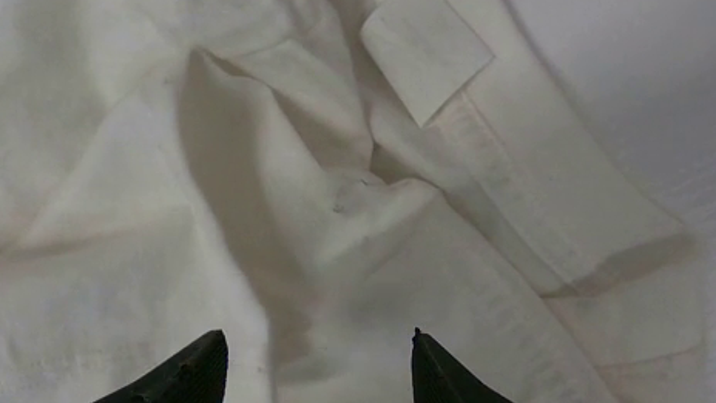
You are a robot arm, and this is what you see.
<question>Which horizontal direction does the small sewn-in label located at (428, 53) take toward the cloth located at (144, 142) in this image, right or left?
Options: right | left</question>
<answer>left</answer>
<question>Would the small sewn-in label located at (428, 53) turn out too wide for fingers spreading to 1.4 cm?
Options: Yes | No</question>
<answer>Yes</answer>
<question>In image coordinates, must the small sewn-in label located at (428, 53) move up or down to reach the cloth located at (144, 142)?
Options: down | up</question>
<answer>down</answer>
